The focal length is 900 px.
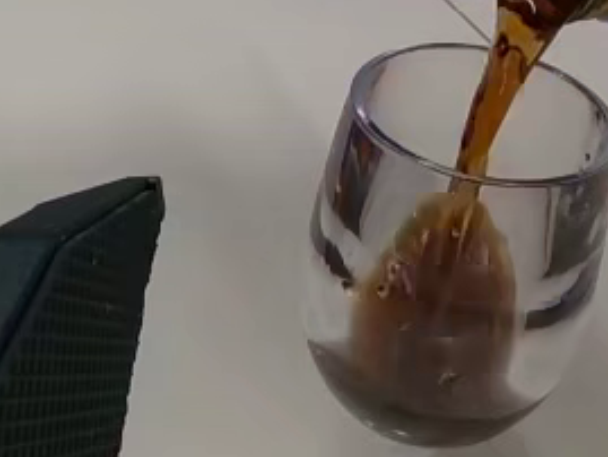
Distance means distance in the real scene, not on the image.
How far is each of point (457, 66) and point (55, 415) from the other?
0.505 feet

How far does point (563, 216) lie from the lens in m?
0.182

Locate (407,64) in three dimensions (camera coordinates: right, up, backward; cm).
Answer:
(2.4, 3.8, -20.3)

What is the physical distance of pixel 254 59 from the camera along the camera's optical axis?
0.550m

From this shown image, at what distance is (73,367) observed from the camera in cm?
7.9

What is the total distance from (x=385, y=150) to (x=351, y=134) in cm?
1.2

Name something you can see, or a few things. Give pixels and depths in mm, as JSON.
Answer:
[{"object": "drink", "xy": [487, 100], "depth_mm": 198}]

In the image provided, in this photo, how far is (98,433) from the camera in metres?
0.087

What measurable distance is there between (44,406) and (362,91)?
0.440ft

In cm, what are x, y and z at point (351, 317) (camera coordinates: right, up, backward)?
(1.1, -2.0, -20.6)

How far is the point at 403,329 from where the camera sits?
0.650 ft

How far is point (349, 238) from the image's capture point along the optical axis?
7.87 inches

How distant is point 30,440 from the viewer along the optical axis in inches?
2.82

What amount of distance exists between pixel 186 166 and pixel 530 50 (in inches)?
11.33

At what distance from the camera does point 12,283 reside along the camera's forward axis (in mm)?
74
